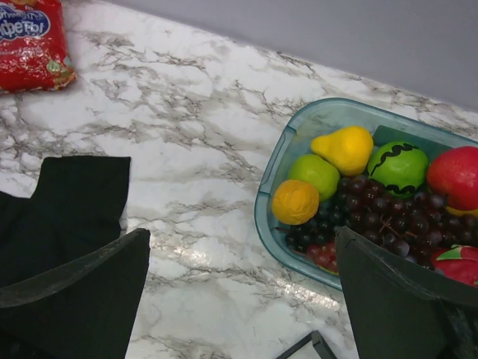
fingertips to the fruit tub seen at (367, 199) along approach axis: 7 inches
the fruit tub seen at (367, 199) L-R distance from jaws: Right by 6 inches
